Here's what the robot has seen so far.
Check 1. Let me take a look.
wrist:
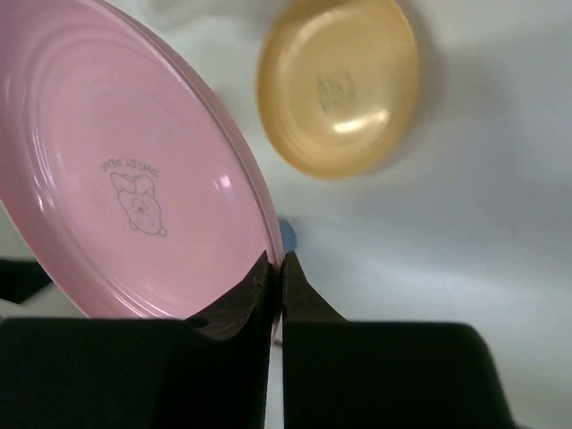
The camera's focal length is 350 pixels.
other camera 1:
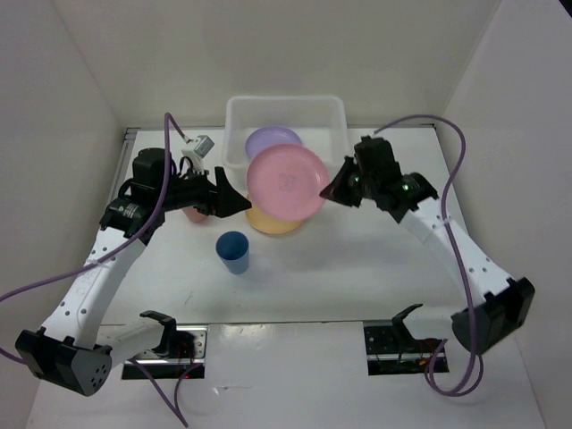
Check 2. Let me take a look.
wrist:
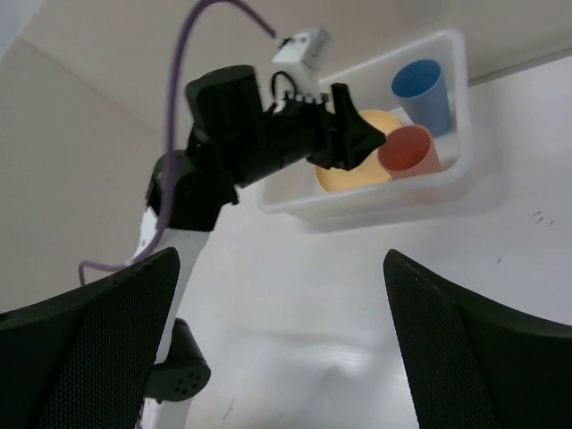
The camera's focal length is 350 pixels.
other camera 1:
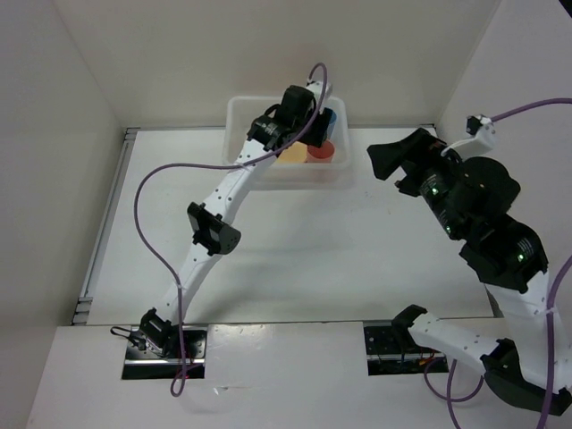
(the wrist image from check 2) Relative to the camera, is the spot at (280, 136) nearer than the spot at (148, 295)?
No
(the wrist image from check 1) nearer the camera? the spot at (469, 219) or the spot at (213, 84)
The spot at (469, 219)
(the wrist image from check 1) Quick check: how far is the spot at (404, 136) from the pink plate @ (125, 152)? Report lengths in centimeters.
26.6 centimetres
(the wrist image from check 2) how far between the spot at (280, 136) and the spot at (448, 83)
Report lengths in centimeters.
45.0 centimetres
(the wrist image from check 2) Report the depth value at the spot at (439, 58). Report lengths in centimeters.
62.6 centimetres
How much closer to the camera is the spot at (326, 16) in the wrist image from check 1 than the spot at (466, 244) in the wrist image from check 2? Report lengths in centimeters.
18.1 centimetres
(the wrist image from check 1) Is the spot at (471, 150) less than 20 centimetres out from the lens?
No
